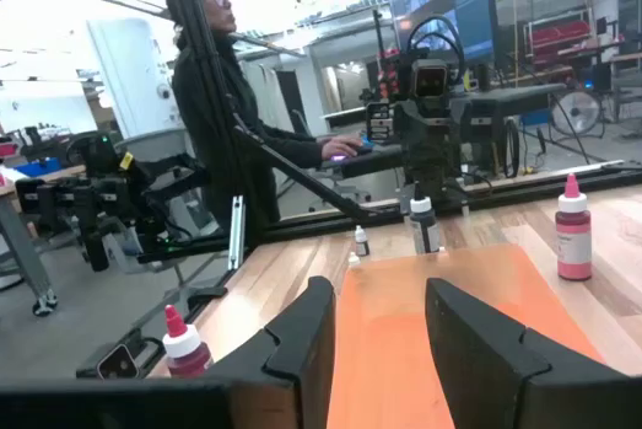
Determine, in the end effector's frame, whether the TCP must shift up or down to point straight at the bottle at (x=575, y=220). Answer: down
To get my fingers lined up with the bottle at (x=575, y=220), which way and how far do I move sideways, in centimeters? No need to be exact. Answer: right: 24
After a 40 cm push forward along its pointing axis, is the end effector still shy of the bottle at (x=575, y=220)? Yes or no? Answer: no
